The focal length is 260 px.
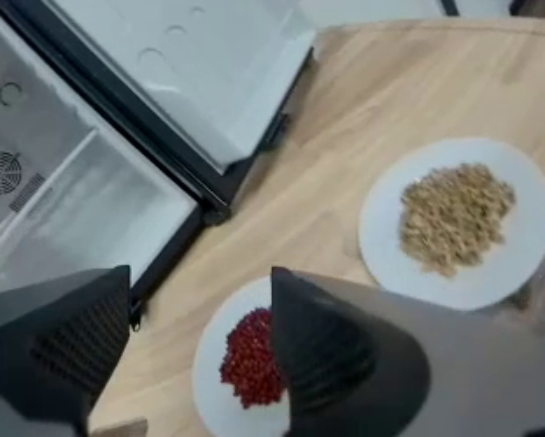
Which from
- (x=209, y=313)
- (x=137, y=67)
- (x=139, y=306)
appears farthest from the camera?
(x=139, y=306)

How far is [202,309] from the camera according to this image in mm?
317

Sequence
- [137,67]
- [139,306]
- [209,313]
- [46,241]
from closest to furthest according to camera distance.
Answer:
[137,67] → [209,313] → [139,306] → [46,241]

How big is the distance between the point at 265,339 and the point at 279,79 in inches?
13.03

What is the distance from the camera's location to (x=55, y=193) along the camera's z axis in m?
0.402

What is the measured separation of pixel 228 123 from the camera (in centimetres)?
34.3

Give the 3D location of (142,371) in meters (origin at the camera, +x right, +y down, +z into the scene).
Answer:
(-0.148, 0.201, 0.304)

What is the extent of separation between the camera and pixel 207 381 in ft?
0.795

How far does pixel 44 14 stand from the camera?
14.9 cm

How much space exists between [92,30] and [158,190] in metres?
0.309

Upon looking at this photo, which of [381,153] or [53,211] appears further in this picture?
[53,211]

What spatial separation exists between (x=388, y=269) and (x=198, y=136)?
236 mm

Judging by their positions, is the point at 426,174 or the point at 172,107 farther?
the point at 172,107

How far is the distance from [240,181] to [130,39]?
24.0 centimetres

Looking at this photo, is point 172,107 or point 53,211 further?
point 53,211

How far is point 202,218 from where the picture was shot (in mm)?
390

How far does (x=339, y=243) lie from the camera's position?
0.265 meters

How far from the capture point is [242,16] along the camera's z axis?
35.2 centimetres

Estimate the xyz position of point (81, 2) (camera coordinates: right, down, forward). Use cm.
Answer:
(-20.8, -23.6, 17.8)

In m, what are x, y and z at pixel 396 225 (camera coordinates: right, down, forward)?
(0.103, 0.009, 0.227)

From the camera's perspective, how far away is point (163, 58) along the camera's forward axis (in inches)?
10.64

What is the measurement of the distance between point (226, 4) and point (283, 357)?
0.454 m

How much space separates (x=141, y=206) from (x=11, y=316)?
0.483 meters
